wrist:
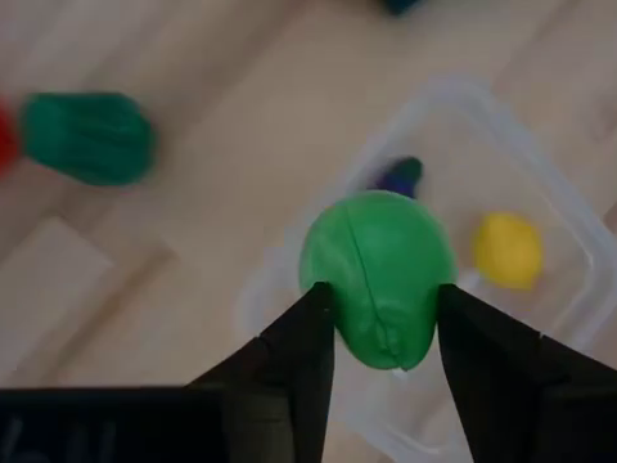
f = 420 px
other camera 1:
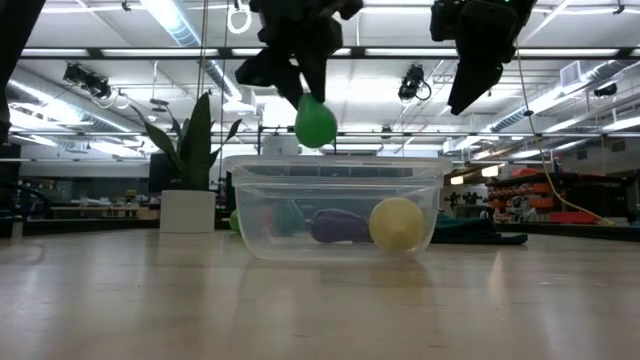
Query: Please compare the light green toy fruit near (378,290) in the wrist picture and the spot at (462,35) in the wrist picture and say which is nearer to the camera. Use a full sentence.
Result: The closer one is the light green toy fruit near (378,290) in the wrist picture.
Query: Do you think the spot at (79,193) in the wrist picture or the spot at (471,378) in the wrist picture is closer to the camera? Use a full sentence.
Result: The closer one is the spot at (471,378) in the wrist picture.
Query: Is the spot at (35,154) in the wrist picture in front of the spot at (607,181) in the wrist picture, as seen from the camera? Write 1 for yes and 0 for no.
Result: 1
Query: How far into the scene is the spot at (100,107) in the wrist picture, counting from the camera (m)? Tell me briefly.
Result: That's 0.196 meters.
